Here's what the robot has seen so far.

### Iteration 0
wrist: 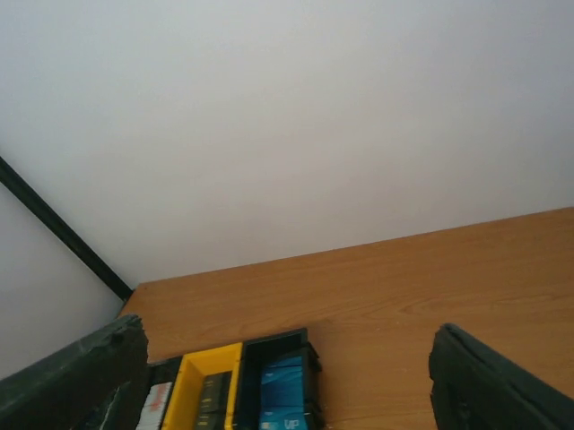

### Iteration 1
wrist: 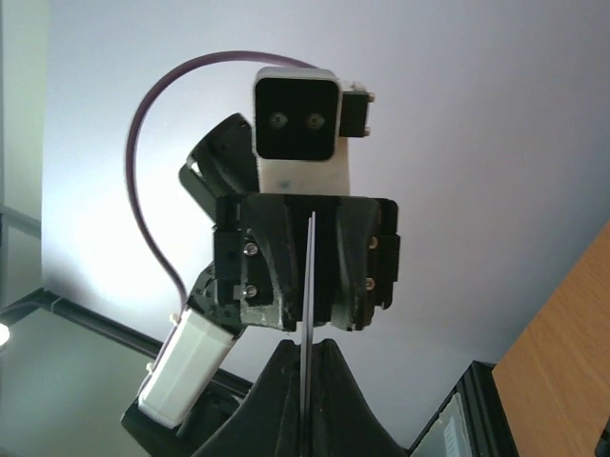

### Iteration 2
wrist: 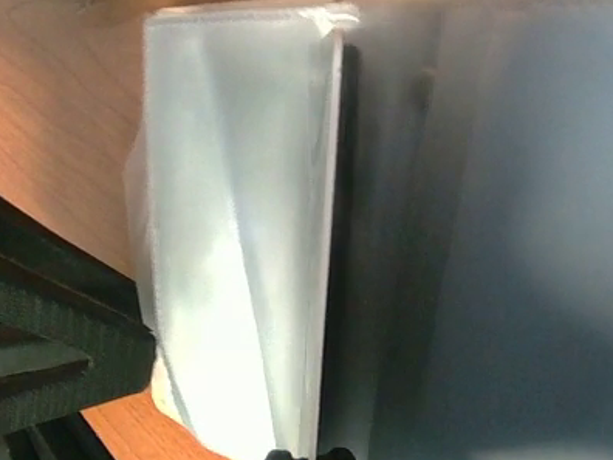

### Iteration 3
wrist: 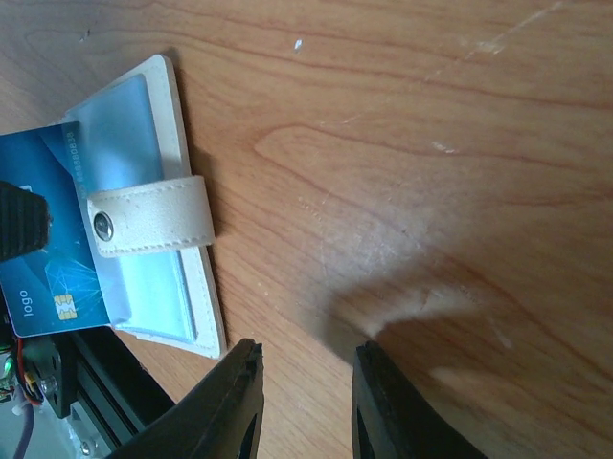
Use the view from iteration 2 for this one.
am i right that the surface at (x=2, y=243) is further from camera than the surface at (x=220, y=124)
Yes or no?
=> Yes.
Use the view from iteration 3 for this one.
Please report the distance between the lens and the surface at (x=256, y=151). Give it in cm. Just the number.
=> 10.8
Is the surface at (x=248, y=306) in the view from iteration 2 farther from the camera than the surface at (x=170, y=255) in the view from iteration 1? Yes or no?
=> No.
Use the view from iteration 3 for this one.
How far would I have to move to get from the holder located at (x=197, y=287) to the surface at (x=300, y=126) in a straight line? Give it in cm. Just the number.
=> 6.7
